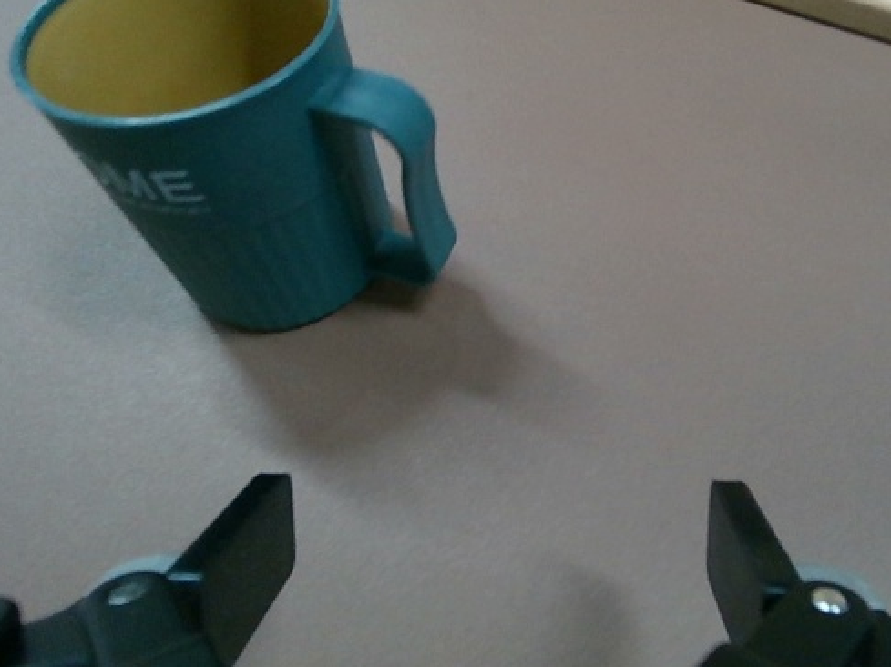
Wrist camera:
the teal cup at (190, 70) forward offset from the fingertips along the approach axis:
7.9 centimetres
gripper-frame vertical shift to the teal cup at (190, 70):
11.6 centimetres up
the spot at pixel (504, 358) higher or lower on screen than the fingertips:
higher
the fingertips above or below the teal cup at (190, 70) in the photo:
below
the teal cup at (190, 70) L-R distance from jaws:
10.8 centimetres to the left
